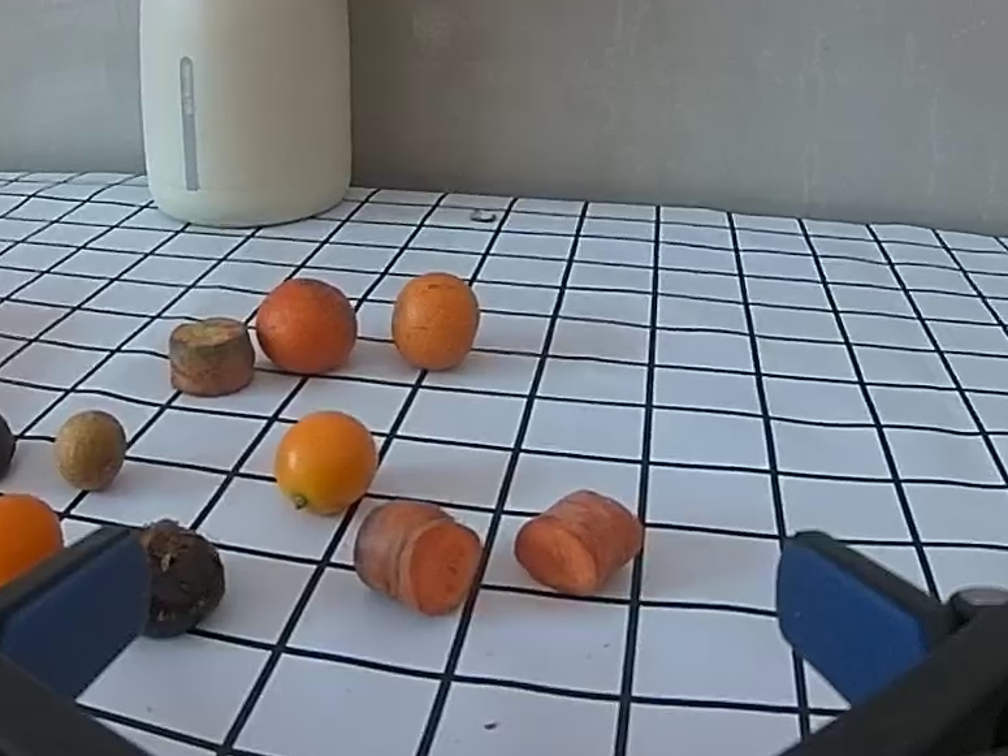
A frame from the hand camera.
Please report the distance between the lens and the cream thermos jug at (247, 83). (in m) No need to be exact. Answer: Estimated at 0.54 m.
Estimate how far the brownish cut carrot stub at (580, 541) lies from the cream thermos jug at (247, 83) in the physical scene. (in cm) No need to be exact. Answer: Estimated: 38 cm.
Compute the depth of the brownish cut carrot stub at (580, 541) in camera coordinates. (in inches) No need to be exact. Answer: 10 in, roughly.
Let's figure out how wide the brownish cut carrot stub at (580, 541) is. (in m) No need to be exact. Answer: About 0.03 m across.
